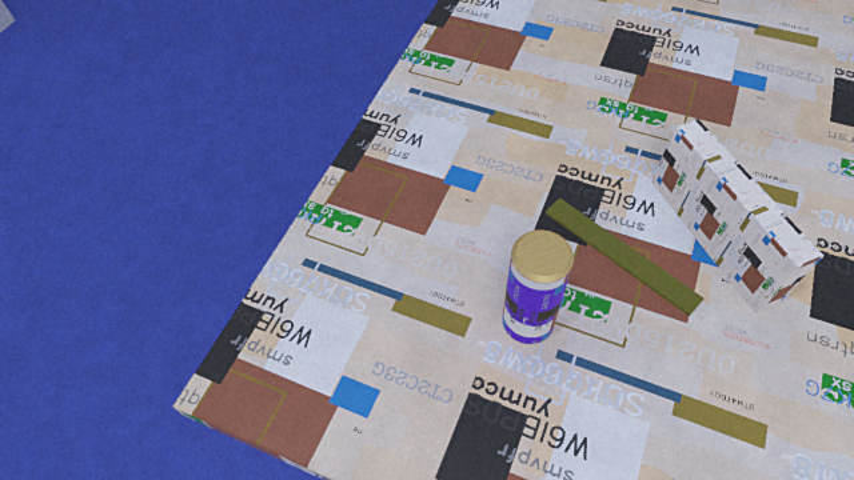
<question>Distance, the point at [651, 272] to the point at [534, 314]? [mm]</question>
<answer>173</answer>
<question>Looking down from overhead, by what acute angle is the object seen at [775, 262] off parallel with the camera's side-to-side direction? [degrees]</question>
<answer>68</answer>
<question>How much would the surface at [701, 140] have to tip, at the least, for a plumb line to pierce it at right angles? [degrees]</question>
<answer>0</answer>
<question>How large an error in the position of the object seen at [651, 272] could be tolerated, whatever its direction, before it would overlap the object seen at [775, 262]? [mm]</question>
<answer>39</answer>
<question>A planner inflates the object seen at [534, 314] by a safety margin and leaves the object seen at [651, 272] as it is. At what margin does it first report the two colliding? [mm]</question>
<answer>93</answer>
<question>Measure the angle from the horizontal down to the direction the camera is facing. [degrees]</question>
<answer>57</answer>
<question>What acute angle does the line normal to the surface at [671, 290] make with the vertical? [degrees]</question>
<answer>1</answer>
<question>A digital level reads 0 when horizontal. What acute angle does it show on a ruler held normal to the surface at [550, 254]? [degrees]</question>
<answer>90</answer>
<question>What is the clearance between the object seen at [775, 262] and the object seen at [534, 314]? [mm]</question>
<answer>190</answer>
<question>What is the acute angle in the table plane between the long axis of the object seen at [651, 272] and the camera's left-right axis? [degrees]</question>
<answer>45</answer>
